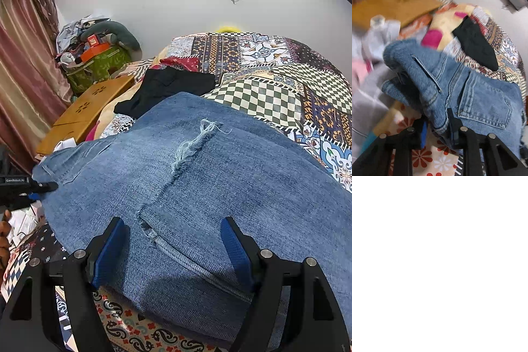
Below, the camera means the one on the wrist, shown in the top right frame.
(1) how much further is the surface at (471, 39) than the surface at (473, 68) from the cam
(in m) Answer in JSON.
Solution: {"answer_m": 0.049}
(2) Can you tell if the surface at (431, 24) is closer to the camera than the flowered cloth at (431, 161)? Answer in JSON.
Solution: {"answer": false}
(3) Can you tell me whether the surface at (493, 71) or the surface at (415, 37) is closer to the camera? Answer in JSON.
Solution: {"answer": "surface at (415, 37)"}
